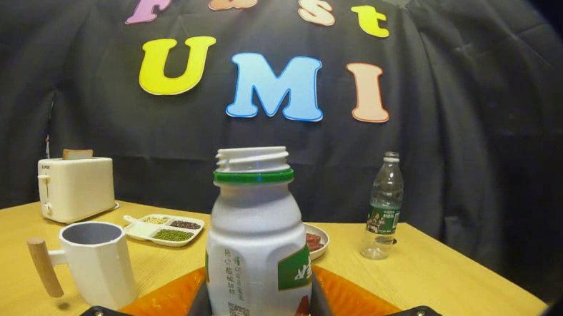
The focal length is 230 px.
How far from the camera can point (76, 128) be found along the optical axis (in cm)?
71.7

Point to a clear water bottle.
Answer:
(385, 206)

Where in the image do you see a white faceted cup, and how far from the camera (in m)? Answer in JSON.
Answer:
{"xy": [99, 263], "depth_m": 0.133}

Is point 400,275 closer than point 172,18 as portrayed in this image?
Yes

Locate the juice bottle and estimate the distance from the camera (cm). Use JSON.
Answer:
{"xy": [257, 260], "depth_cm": 8.8}

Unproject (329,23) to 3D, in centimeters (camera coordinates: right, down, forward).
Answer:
(21.9, -67.1, 83.7)

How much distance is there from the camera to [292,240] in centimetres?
9.6

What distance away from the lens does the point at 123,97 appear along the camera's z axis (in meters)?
0.747

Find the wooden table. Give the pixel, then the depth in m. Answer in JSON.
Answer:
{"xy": [444, 287], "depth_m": 0.238}

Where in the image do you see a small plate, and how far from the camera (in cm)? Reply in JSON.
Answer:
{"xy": [318, 240], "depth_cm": 43.9}

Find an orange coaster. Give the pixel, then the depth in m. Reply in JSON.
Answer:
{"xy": [349, 299], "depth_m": 0.091}

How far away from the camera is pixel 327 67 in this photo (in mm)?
819

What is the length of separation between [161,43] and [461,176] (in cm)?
133.2

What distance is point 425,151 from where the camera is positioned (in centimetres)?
79.0

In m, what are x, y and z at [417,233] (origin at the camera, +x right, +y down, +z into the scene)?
(0.382, 0.227, 0.536)

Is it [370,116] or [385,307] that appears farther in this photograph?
[370,116]

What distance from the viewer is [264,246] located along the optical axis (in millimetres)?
90

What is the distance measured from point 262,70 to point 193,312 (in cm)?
84.5

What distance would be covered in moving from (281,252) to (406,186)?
0.888 m

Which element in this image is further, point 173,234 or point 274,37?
point 274,37

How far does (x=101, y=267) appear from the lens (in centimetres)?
13.4

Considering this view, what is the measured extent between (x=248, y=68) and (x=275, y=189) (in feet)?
2.636

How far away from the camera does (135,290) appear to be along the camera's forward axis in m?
0.167
